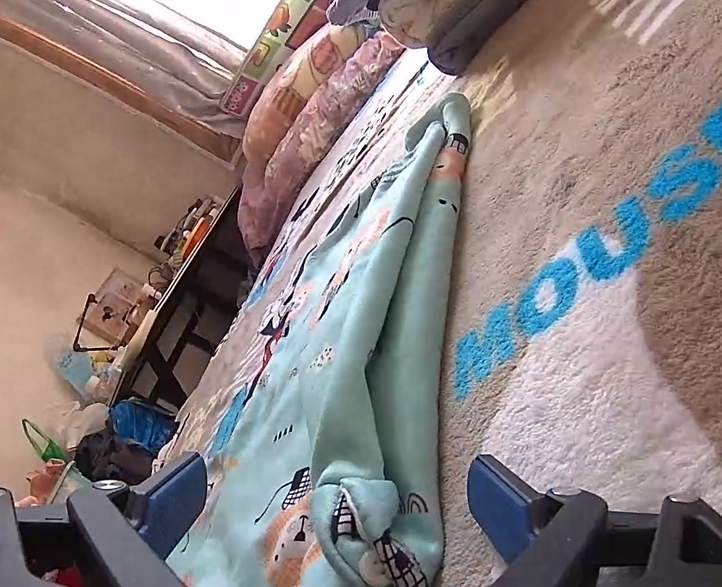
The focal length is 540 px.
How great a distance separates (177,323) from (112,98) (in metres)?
1.078

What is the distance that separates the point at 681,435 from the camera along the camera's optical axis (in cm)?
10.2

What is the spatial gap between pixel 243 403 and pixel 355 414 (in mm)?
375

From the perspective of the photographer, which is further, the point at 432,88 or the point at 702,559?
the point at 432,88

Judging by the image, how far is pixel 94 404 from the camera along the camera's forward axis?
1.662 metres

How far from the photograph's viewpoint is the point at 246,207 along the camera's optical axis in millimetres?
1796

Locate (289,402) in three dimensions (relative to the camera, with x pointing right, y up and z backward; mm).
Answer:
(-47, -71, -346)

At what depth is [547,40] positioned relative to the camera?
0.332m

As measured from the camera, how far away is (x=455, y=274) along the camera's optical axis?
0.265m

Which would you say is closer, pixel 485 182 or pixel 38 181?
pixel 485 182

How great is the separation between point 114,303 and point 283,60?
1248 mm

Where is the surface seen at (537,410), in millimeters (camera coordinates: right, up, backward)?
(53, -34, -153)

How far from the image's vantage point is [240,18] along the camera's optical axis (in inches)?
69.15

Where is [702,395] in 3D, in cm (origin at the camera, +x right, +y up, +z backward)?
(7.7, -2.1, -10.3)

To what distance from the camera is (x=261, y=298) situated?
956 millimetres

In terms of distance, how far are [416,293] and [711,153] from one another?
0.478ft

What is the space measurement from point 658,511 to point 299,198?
1.457 m

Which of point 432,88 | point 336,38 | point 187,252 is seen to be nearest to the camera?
point 432,88

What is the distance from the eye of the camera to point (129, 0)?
166.2 centimetres

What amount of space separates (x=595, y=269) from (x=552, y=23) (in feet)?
0.876

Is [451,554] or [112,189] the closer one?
[451,554]

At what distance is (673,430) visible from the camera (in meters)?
0.105

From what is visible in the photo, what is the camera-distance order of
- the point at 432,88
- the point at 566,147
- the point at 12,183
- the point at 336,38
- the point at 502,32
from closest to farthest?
the point at 566,147, the point at 502,32, the point at 432,88, the point at 336,38, the point at 12,183
